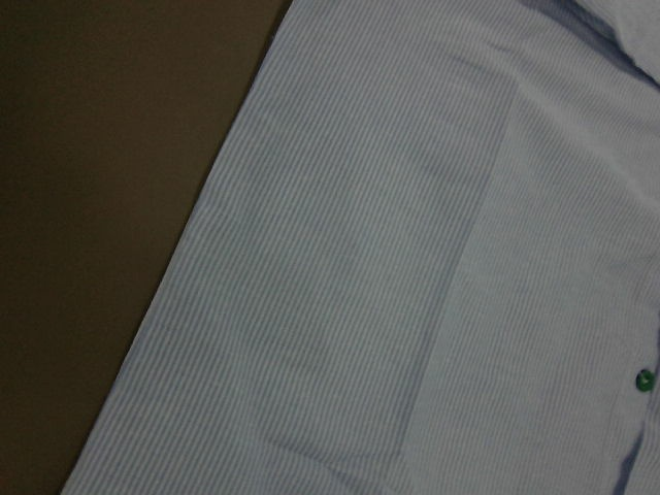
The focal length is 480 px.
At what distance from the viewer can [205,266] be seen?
20.8 cm

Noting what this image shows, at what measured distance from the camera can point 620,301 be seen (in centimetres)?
27.6

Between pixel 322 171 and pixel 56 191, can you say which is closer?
pixel 56 191

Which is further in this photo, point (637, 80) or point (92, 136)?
point (637, 80)

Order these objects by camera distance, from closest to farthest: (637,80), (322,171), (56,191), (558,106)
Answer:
(56,191) < (322,171) < (558,106) < (637,80)

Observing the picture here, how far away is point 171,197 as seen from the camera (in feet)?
0.691

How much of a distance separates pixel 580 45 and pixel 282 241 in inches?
8.75

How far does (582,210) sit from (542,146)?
1.70 inches

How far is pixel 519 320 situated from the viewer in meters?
0.254

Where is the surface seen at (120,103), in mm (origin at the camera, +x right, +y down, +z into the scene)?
(-92, -64, 209)

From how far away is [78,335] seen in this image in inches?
7.65

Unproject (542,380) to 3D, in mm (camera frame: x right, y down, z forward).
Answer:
(113, 69, 255)

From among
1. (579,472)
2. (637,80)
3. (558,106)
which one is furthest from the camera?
(637,80)

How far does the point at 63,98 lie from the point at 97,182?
3.8 centimetres

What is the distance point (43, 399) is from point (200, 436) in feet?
0.206

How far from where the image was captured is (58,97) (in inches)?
7.95

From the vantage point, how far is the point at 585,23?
0.293 metres

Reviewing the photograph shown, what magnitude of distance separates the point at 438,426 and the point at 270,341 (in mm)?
93

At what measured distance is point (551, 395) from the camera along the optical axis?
0.255 meters

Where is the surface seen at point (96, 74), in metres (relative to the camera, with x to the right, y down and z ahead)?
(-0.101, -0.076, 0.207)

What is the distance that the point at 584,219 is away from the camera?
27.5cm

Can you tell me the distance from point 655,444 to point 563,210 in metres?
0.144
